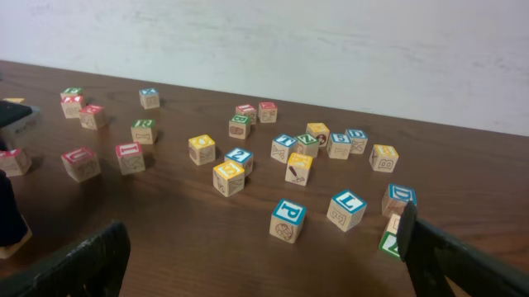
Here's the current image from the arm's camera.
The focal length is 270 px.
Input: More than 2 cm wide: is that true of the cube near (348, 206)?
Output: yep
